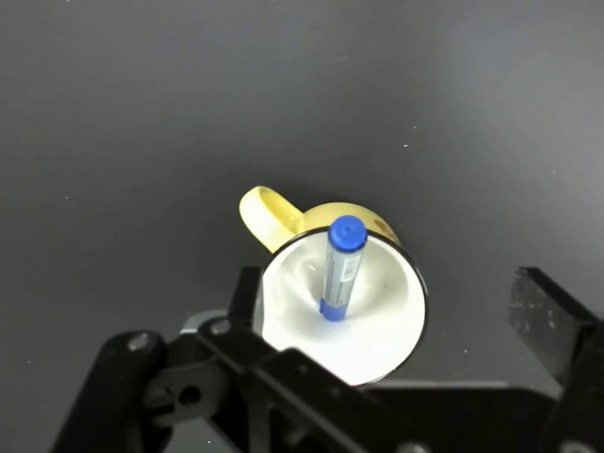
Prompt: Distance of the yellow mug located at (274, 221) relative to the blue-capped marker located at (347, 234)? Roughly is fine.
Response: 0.06 metres.

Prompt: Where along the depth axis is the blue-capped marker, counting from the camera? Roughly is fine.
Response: 0.21 metres.

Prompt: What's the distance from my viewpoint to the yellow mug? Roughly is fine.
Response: 0.25 metres.

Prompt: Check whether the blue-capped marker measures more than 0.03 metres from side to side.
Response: No.

